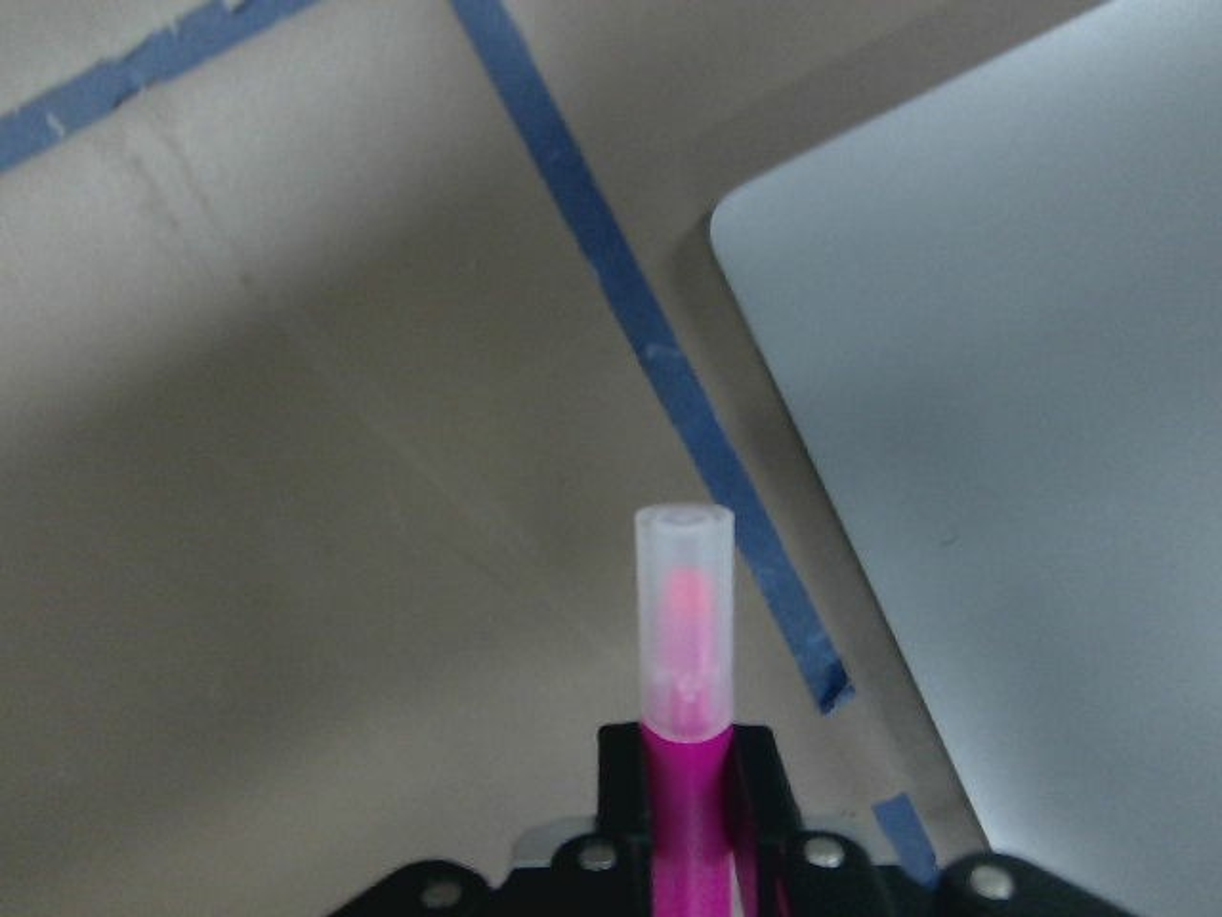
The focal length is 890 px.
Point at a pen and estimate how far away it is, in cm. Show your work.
Position in the image: (684, 539)
Edges: (642, 710), (732, 710)
Span in the image = 732 - 642 = 90 px
Real span ~ 1.5 cm
Depth = focal length * real span / span in the image = 890 * 1.5 / 90 = 14.8 cm
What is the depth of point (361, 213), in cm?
19.5
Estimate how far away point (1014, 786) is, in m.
0.23
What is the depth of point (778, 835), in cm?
11.5
